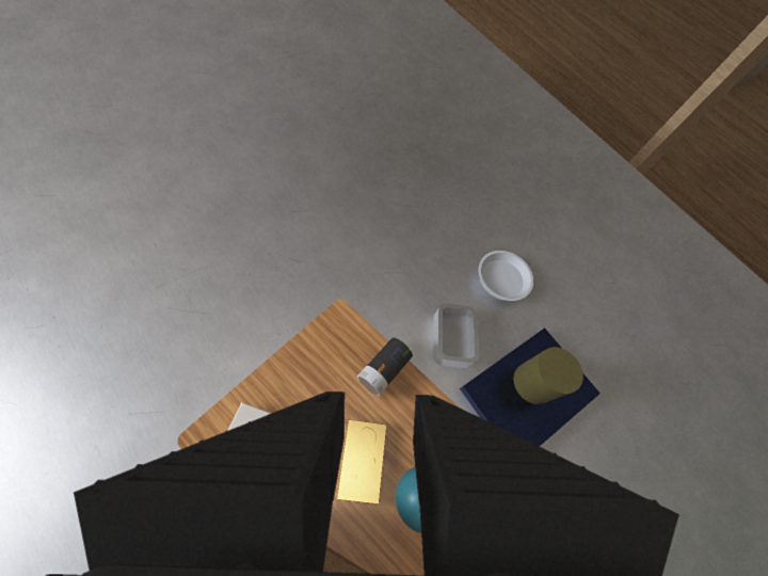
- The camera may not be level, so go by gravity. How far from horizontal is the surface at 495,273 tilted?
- 0 deg
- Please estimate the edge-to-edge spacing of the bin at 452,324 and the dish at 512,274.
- 4.1 cm
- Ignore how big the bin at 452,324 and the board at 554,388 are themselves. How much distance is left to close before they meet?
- 1.4 cm
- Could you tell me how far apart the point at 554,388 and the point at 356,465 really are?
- 21.9 cm
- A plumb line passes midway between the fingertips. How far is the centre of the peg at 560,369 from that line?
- 24.4 cm
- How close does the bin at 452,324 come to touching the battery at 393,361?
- 3.1 cm
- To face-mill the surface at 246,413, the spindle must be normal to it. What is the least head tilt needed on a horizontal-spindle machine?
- 90 deg
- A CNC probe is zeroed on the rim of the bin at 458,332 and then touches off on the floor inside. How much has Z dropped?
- 1.9 cm
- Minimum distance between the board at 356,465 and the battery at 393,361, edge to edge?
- 2.9 cm
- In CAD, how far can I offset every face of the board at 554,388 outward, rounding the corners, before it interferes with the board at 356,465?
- 10.0 cm
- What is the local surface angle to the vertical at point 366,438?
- 89 deg
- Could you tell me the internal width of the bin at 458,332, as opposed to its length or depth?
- 3.9 cm
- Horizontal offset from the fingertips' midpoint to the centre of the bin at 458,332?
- 20.1 cm
